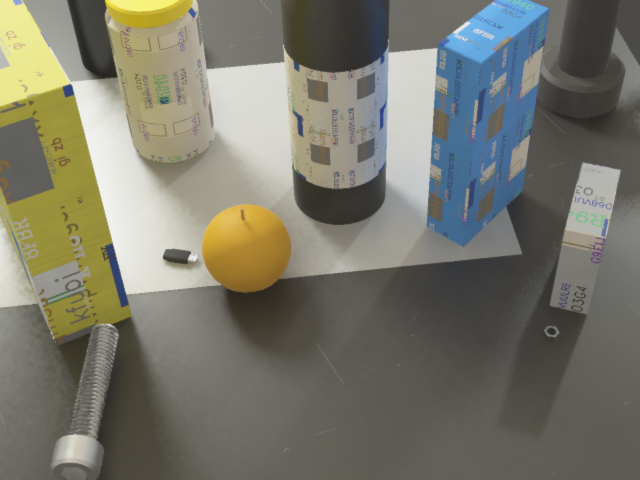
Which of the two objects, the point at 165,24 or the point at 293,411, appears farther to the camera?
the point at 165,24

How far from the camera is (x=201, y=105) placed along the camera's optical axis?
33.06 inches

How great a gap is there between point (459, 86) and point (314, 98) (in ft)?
0.34

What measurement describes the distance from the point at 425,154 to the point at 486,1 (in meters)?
0.25

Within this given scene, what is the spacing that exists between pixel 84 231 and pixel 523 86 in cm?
32.7

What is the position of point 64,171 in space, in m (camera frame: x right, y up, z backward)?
(-0.160, 0.043, -0.635)

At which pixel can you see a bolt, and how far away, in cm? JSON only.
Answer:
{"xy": [87, 411], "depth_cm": 66.3}

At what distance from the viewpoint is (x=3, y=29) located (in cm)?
63.9

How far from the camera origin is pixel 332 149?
0.75 meters

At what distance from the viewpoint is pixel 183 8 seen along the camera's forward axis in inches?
30.45

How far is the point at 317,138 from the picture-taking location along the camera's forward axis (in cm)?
75.0

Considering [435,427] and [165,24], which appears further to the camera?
[165,24]

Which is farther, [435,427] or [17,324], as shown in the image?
[17,324]

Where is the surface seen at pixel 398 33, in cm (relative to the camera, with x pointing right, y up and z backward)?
(7.7, 20.3, -99.3)

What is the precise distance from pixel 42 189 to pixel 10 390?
0.526 ft

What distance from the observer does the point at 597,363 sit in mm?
707

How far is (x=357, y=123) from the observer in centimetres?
73.9

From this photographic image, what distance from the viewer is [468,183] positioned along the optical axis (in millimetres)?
740
